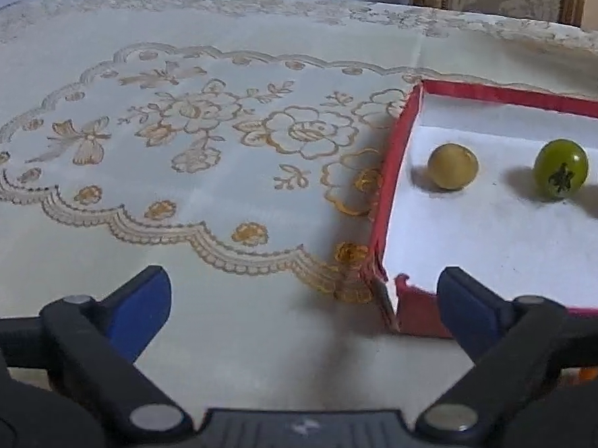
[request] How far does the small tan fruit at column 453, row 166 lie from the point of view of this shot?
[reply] The distance from the camera to the small tan fruit at column 453, row 166 is 10.5 inches.
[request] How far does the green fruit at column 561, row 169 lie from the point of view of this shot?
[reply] The distance from the camera to the green fruit at column 561, row 169 is 9.9 inches.
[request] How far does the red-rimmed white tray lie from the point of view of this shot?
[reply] The distance from the camera to the red-rimmed white tray is 9.1 inches.
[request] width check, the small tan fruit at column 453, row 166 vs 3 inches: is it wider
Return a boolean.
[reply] false
